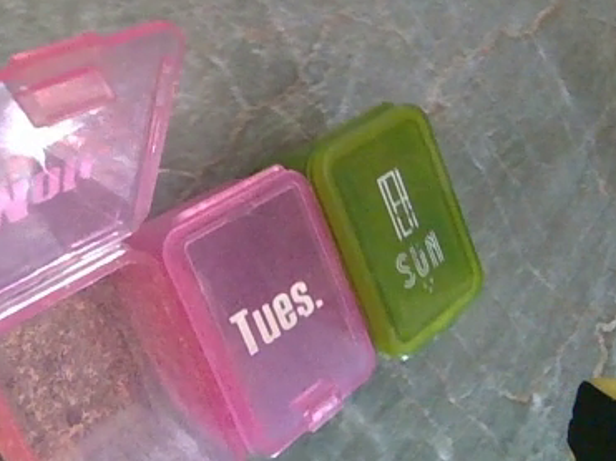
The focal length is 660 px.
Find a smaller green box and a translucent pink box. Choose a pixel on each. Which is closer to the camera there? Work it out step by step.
Smaller green box: at (377, 173), depth: about 11.4 cm
Translucent pink box: at (136, 355), depth: about 9.0 cm
Compare the depths: 9.0 < 11.4
Answer: translucent pink box
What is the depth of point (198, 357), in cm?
9.4
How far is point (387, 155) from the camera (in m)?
0.115
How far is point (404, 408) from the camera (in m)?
0.144
